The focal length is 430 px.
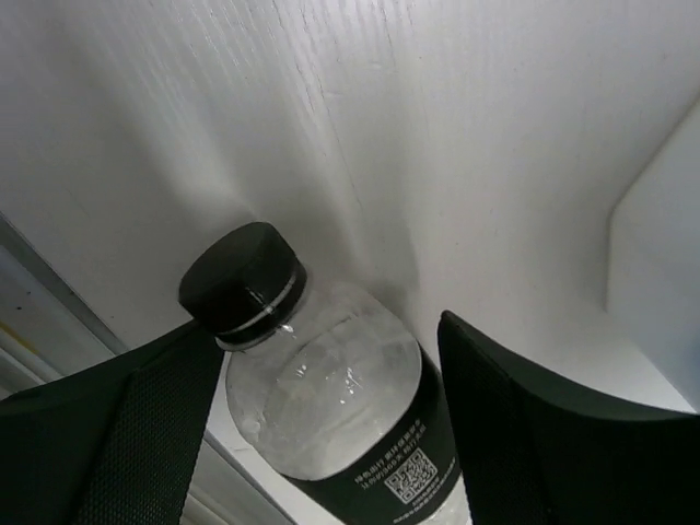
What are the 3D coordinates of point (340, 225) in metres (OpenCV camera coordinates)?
(-0.003, -0.014, 0.141)

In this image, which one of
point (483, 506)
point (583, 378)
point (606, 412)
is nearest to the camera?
point (606, 412)

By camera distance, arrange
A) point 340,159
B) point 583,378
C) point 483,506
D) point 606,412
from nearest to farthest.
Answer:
1. point 606,412
2. point 483,506
3. point 340,159
4. point 583,378

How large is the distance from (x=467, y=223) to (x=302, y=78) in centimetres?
7.6

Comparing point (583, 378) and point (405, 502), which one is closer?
point (405, 502)

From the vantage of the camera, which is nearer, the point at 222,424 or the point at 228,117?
the point at 228,117

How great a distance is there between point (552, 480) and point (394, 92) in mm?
101

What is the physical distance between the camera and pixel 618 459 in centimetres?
5.1

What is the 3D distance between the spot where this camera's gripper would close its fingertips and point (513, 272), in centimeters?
7.7

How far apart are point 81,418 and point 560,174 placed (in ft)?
0.505

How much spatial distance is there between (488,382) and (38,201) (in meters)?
0.124

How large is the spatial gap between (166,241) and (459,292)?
0.359ft

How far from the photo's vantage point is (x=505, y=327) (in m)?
0.191

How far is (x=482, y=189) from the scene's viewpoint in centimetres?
14.6

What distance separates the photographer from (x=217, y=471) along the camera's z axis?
202mm

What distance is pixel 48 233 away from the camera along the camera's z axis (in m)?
0.120

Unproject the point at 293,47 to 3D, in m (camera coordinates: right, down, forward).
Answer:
(-0.014, -0.056, 0.107)

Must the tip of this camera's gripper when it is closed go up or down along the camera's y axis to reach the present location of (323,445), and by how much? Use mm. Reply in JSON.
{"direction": "down", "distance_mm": 31}

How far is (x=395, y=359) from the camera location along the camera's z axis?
0.426 feet

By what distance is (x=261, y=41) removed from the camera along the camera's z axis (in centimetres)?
10.5

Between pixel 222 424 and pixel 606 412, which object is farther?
pixel 222 424

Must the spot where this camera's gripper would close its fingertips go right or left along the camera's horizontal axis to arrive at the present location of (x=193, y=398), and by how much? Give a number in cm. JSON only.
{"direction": "left", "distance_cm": 3.6}

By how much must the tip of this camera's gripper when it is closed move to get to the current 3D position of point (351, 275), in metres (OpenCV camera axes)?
(0.007, -0.014, 0.004)

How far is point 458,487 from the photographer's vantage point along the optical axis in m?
0.140

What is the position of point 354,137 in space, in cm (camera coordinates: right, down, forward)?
(0.1, -3.8, 12.5)

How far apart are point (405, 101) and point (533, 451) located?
95mm

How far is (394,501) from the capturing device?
0.419ft
